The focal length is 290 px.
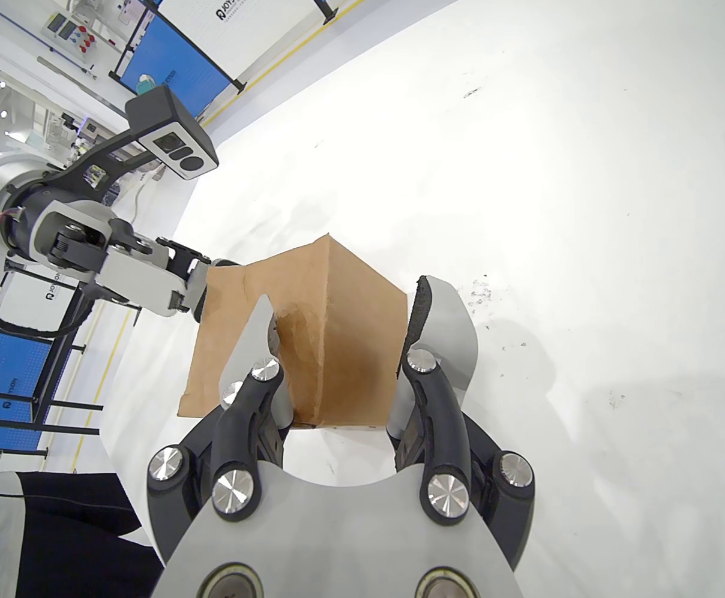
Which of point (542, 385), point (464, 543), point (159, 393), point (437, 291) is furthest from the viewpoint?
point (159, 393)

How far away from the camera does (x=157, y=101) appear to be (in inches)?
6.87

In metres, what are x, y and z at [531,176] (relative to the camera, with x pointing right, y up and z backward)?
(0.100, 0.074, -0.170)

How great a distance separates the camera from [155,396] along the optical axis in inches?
14.57

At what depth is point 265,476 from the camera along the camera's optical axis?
6.1cm

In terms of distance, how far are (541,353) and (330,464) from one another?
14.2 cm

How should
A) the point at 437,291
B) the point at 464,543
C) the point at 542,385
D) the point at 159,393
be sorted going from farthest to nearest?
the point at 159,393 → the point at 542,385 → the point at 437,291 → the point at 464,543

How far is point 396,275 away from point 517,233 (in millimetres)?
81

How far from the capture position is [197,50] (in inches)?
95.71

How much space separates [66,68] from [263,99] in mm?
2067

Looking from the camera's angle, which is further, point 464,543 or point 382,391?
point 382,391

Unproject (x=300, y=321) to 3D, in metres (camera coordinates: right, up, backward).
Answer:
(-0.028, -0.009, -0.122)

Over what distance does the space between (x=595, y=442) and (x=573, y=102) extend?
19.1 cm

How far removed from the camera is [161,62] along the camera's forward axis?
256.6cm

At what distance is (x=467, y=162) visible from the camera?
20.2 centimetres

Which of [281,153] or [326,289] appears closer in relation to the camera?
[326,289]

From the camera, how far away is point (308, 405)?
0.351 ft

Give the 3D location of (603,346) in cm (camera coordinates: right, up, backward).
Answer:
(10.5, -2.1, -12.5)

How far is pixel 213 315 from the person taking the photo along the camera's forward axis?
14.8 cm

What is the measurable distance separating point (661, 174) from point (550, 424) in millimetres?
132

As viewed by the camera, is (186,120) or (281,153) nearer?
(186,120)

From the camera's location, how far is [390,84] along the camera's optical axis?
287 millimetres

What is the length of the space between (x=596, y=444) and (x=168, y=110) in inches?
11.48
